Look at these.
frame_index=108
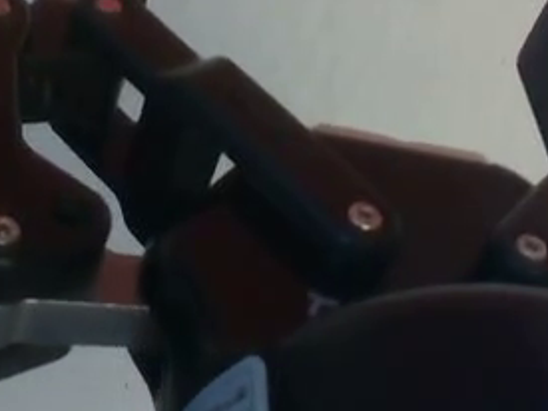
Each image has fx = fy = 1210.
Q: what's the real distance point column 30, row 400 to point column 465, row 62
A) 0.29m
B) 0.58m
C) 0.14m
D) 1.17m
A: A
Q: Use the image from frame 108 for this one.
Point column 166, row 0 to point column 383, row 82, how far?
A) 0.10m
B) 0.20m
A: A
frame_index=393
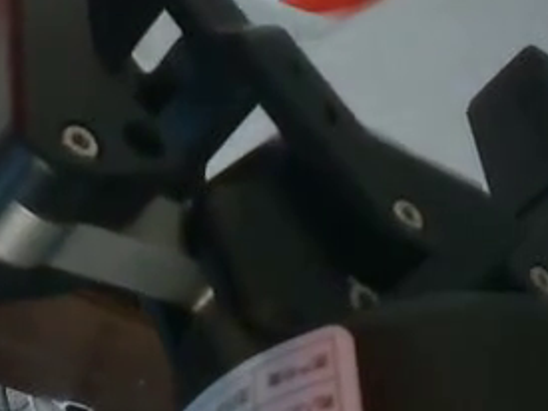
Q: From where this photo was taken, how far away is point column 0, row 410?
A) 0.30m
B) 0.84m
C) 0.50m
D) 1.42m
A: D
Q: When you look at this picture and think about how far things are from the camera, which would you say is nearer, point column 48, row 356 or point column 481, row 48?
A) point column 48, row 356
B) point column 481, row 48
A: B
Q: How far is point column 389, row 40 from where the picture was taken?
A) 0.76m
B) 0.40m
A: B
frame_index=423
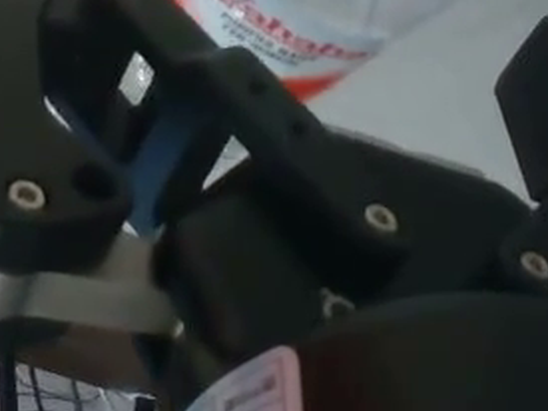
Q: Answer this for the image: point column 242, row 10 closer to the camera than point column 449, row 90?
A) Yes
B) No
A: A
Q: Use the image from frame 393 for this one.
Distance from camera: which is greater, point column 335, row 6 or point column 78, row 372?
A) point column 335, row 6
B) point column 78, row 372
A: B
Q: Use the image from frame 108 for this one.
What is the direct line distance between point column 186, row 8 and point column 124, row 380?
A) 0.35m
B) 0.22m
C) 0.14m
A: B
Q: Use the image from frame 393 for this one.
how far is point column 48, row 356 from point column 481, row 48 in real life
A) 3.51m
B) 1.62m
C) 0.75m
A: C
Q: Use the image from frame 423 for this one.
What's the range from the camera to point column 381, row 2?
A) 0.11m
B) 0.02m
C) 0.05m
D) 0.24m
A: D
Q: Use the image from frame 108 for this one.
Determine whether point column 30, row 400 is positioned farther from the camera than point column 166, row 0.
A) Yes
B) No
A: A
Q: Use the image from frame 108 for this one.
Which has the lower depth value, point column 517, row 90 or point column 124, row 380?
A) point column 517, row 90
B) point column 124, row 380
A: A
